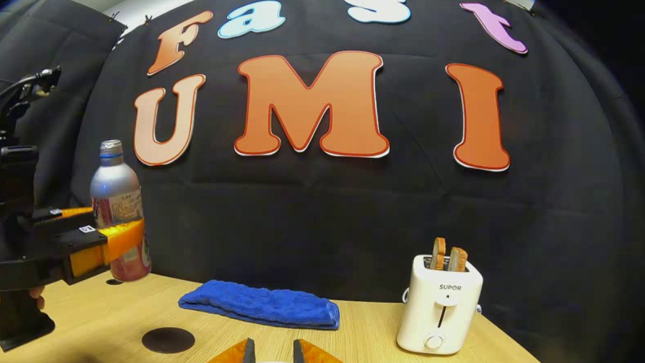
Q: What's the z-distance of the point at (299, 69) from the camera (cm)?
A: 61.0 cm
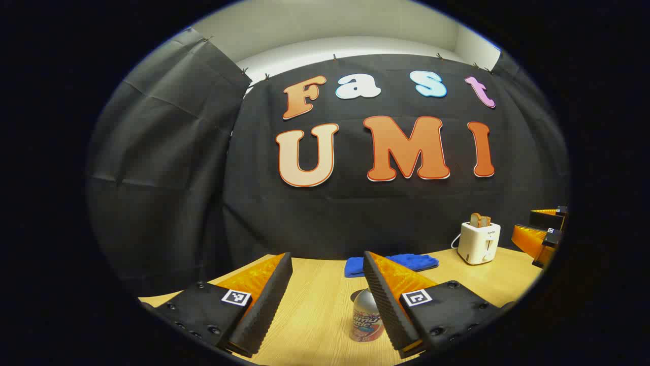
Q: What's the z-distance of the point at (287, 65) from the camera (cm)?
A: 85.9 cm
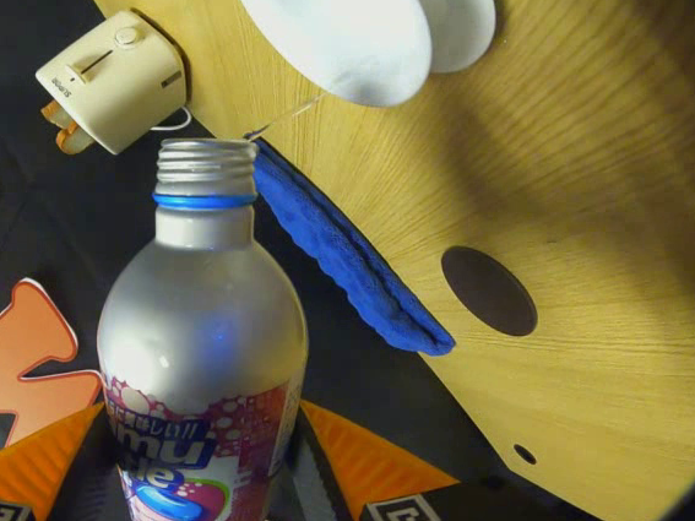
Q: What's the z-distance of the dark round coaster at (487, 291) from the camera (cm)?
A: 27.5 cm
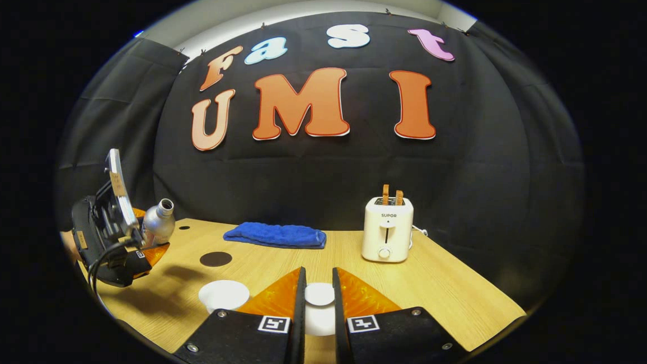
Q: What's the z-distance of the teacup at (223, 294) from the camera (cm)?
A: 18.2 cm
